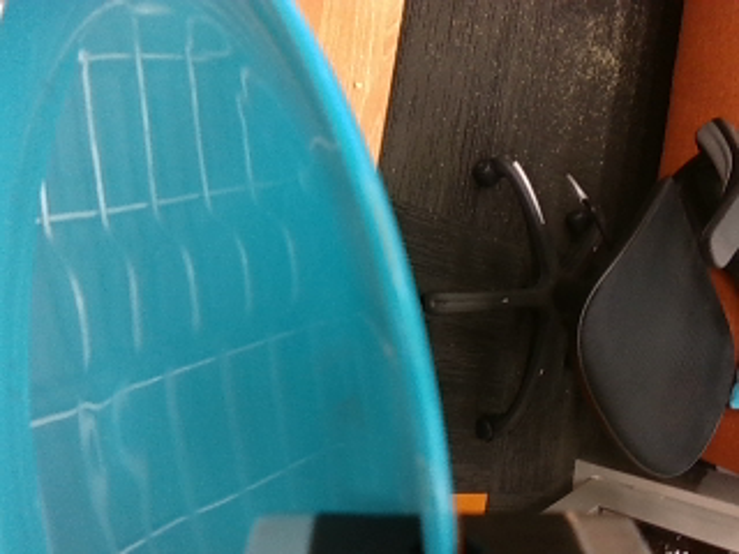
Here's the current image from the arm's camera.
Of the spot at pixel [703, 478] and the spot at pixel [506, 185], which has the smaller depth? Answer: The spot at pixel [506, 185].
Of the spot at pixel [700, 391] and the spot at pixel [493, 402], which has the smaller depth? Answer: The spot at pixel [700, 391].
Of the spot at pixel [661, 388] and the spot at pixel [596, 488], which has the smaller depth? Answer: The spot at pixel [661, 388].
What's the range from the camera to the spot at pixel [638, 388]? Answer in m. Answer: 1.27 m.
